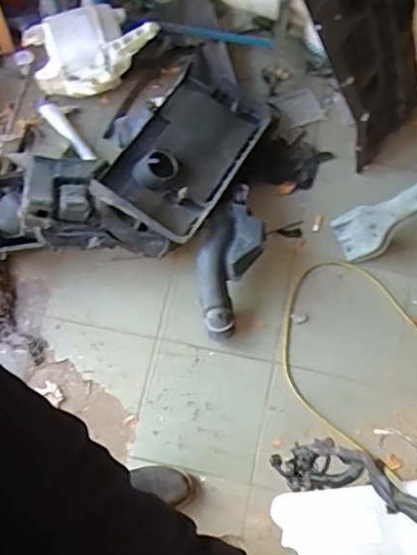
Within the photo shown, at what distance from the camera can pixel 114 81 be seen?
5.188 ft

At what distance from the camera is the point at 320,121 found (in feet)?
5.46

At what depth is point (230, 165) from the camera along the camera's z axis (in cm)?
150.6

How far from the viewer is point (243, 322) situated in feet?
4.75

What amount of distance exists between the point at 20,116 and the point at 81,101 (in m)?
0.18

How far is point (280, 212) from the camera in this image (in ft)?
5.05

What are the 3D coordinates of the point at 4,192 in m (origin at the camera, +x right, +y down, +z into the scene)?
(-0.528, -0.217, 1.497)

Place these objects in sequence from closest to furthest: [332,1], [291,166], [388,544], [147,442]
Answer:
[388,544]
[332,1]
[147,442]
[291,166]

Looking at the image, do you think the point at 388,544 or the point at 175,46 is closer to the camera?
the point at 388,544

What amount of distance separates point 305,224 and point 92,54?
0.70m

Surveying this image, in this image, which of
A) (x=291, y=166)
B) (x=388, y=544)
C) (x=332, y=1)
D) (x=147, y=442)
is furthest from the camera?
(x=291, y=166)

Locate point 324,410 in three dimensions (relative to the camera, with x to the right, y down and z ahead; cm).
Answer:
(28.2, 32.4, 137.9)

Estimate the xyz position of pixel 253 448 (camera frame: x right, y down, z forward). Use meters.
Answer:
(0.107, 0.409, 1.343)

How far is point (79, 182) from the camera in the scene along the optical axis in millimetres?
1441

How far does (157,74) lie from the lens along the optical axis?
5.434ft

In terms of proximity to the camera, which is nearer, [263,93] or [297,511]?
[297,511]

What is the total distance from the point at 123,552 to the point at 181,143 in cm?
127.4

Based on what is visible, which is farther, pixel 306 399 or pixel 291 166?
pixel 291 166

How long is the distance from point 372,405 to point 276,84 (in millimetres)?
919

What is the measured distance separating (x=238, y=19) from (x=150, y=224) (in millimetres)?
705

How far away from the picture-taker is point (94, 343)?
1.45 m

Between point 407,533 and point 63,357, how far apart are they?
103.4 cm

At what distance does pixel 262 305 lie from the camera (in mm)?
1469
